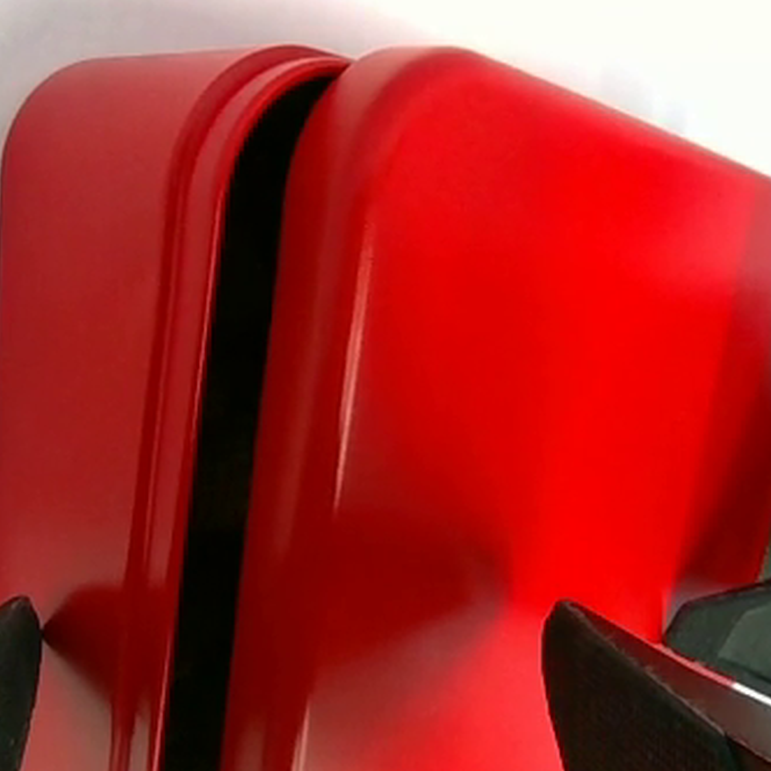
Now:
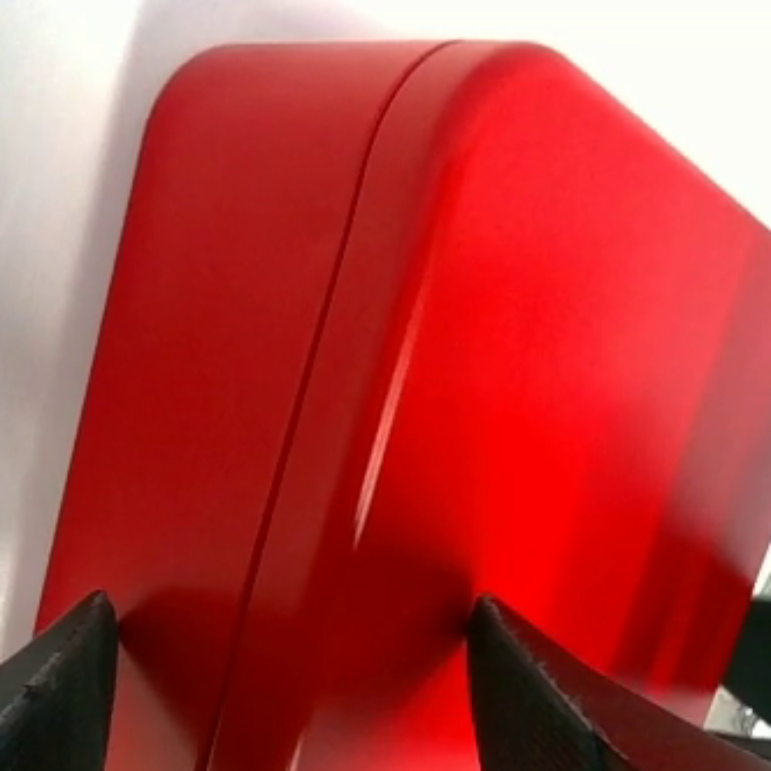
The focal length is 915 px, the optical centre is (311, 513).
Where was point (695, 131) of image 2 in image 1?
[679, 85]
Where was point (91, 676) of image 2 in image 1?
on the gripper
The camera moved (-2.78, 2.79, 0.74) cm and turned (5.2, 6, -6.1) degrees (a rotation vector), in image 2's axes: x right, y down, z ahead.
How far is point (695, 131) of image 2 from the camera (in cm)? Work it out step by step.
In image 1: (679, 85)
Lens distortion: small
With the camera's turn undone = (679, 85) rotated by (-5.2, -6, 6.1) degrees = (597, 229)
Shift in x = 597 - 695 = -98 px
Pixels from centre = 597 - 311 = 286 px
Depth = (focal length * move right - pixels from centre * move ahead) / shift = (915 * (-2.78) - 286 * 0.74) / (-98) = (-2543.7 - 211.64) / (-98) = -2755.34 / (-98) = 28.1 cm
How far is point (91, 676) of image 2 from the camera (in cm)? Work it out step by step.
In image 1: it moves with the camera, so can't triangulate
Depth by eye ≈ 10.9 cm
